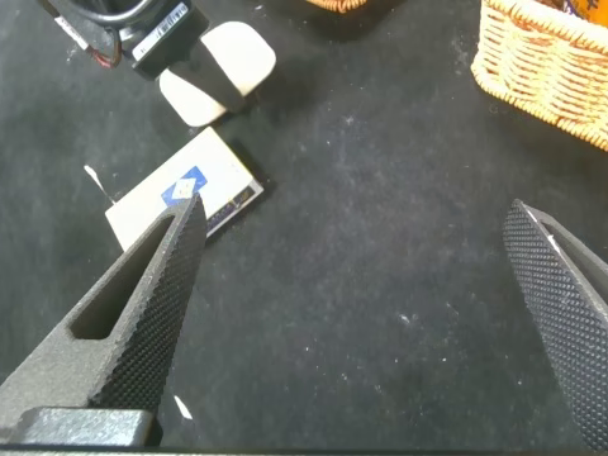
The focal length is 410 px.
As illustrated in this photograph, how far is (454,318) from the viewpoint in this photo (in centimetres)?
20.8

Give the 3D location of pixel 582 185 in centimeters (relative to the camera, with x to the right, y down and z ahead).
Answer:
(15.0, -2.3, 21.3)

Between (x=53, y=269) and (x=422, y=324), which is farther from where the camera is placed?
(x=53, y=269)

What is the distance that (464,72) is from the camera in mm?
266

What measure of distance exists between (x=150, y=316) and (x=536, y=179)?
215mm

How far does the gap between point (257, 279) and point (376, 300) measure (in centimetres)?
7.6

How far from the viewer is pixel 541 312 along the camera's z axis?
0.097 m

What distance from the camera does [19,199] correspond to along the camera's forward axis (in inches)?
14.26

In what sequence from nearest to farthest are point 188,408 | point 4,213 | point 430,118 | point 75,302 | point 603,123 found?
1. point 603,123
2. point 188,408
3. point 430,118
4. point 75,302
5. point 4,213

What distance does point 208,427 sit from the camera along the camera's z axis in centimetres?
23.1

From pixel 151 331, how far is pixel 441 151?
8.23 inches

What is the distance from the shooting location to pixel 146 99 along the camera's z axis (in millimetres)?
362

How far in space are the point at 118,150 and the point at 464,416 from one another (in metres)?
0.318

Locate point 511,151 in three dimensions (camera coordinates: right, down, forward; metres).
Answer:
(0.121, -0.045, 0.234)

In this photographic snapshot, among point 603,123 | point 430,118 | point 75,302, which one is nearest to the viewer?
point 603,123

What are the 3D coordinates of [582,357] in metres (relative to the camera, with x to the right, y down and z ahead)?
(0.056, 0.026, 0.080)

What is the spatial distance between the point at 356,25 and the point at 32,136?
312 millimetres

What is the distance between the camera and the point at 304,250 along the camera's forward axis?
0.253 metres

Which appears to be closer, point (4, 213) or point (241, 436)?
point (241, 436)

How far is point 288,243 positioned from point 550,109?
0.171 metres

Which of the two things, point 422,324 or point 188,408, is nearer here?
point 422,324

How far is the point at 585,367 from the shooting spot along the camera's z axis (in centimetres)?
7.9

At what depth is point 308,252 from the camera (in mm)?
252
